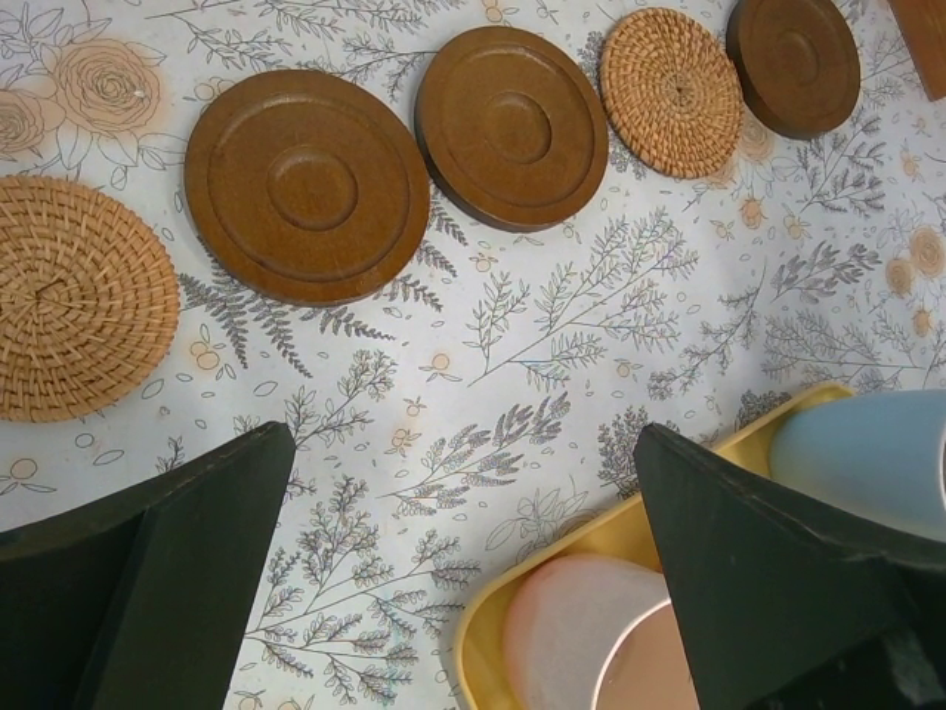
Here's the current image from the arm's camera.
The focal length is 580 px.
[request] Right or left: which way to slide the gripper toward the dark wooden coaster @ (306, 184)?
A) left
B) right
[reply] A
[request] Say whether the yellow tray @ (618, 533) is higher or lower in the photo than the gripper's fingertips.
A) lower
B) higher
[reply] A
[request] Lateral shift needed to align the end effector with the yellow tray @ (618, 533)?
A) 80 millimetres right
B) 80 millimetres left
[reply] A
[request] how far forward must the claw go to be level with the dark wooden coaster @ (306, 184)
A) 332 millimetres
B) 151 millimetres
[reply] B
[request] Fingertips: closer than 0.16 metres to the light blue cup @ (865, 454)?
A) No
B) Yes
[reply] A
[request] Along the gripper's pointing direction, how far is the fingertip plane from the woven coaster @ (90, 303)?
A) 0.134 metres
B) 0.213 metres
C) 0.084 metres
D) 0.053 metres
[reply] C
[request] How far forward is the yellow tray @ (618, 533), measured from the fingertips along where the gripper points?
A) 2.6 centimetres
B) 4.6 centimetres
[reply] B
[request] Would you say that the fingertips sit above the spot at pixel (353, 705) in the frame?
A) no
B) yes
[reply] B
